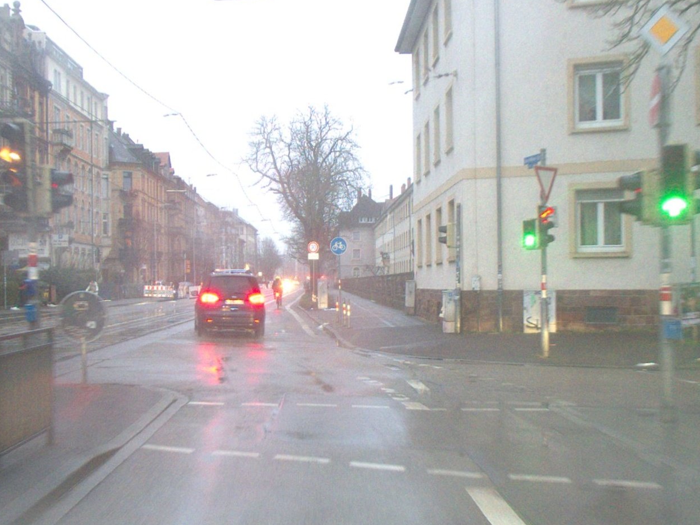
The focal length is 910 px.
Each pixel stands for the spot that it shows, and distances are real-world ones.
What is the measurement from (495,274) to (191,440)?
51.6 feet

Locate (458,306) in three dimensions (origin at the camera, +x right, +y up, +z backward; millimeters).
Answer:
(2884, -1111, -24228)

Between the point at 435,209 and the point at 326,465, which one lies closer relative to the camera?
the point at 326,465

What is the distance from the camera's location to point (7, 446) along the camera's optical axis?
263 inches

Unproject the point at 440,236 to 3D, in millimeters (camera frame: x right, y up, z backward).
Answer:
(2908, 792, -29257)

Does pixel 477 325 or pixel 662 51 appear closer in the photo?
pixel 662 51

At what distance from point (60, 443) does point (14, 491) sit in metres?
2.01

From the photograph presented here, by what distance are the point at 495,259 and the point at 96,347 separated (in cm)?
1362

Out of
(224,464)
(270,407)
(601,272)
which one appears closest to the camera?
(224,464)

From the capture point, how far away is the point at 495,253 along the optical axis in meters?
23.8

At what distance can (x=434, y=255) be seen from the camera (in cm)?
3052

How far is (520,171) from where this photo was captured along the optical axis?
23.6m

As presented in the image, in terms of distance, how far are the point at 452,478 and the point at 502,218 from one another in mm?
16785

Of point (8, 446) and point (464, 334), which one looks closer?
point (8, 446)

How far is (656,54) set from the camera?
10.5 m

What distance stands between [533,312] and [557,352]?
3676 mm

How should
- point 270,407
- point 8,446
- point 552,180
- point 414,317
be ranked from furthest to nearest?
point 414,317 → point 552,180 → point 270,407 → point 8,446

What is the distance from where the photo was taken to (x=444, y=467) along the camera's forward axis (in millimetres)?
7985

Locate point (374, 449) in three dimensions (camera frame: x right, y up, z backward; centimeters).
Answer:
(24, -172, -878)

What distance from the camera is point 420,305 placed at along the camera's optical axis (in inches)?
1357

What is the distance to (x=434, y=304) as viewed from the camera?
1189 inches

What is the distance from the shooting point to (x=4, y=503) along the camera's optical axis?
19.5 ft

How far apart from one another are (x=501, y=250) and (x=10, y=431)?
58.7ft
